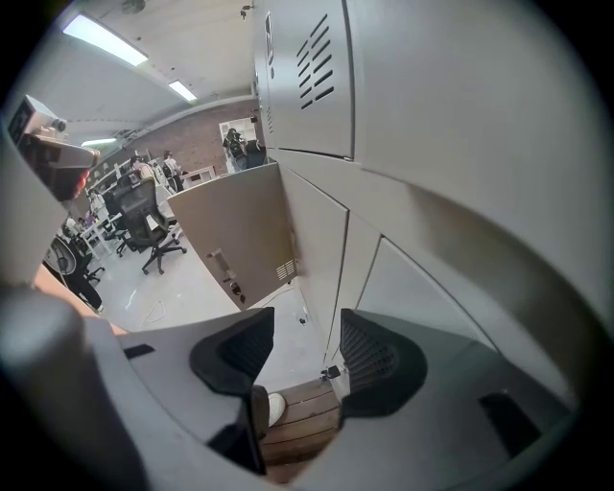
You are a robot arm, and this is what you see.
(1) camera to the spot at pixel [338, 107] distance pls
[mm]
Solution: 66 millimeters
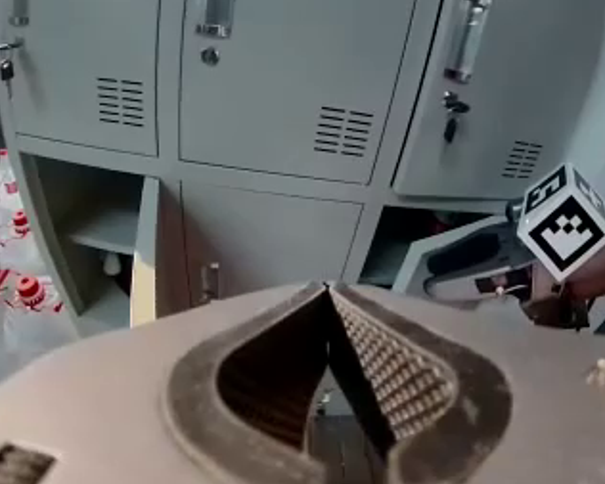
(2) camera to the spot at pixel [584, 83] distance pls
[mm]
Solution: 282 millimeters
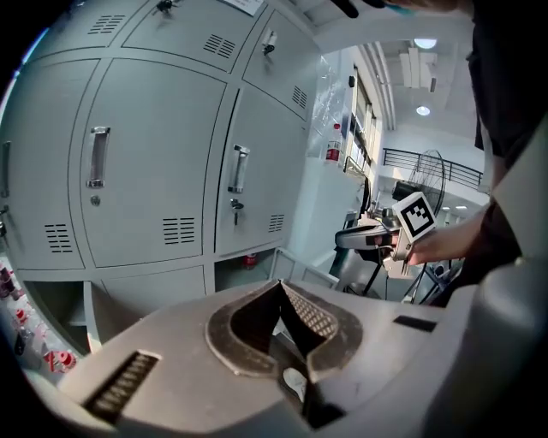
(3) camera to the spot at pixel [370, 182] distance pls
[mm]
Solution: 2118 millimeters
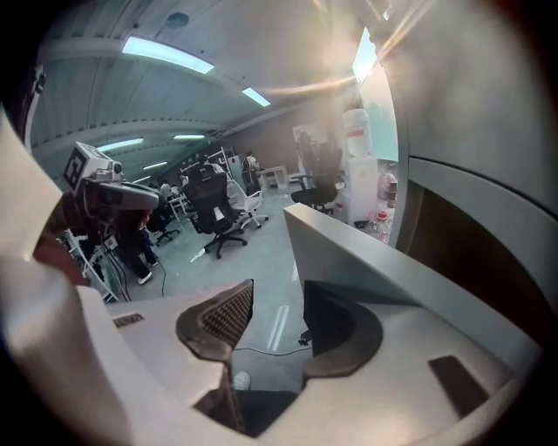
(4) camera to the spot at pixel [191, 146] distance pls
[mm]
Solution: 4412 millimeters
